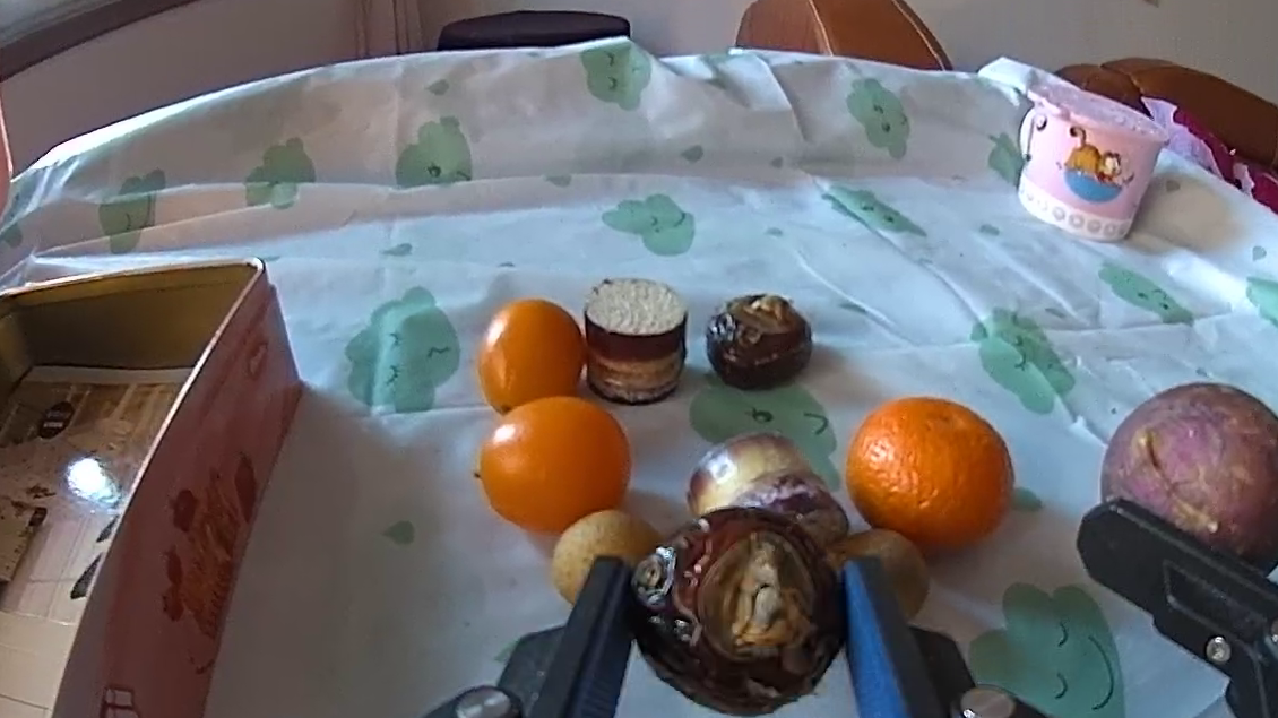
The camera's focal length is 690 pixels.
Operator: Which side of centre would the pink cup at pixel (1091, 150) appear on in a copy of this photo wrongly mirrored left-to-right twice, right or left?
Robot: Right
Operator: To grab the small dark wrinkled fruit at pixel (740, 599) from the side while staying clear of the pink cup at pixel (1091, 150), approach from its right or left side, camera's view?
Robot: Left
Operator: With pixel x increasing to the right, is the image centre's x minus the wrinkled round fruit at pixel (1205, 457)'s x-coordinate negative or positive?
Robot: Negative
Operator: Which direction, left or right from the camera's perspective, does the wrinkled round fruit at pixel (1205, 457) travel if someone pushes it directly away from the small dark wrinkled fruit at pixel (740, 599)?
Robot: Right
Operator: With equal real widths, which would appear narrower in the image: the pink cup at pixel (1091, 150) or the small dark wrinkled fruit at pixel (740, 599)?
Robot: The pink cup
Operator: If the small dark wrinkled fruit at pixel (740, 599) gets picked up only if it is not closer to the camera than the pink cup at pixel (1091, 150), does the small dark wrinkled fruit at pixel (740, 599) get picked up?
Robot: No
